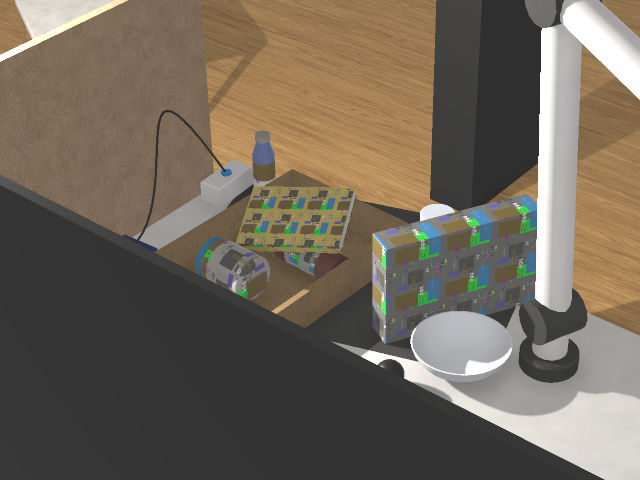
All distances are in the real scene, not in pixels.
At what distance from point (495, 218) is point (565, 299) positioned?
205 mm

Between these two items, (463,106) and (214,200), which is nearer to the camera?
(214,200)

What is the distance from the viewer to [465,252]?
2430 mm

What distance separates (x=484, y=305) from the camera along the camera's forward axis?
2519 millimetres

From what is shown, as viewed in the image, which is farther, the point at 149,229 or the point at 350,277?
the point at 149,229

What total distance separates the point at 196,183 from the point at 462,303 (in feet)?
2.63

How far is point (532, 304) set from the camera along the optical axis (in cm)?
232.3

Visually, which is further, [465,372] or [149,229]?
[149,229]

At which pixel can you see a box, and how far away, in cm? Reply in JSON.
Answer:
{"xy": [454, 265], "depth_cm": 243.6}

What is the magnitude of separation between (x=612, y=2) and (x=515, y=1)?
158.7 cm

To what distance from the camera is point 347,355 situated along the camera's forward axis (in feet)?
6.02

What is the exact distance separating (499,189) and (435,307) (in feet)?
6.24

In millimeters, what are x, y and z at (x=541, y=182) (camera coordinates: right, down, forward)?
(351, -91, 2212)

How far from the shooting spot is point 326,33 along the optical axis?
5.26 metres

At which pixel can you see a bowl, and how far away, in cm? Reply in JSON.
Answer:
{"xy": [461, 345], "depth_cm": 245.9}

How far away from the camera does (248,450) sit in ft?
6.82

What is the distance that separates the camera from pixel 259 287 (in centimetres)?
257.4

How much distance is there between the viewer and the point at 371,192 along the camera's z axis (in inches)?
171.47

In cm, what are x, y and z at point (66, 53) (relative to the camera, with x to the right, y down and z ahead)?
(-47.3, -34.8, 260.3)
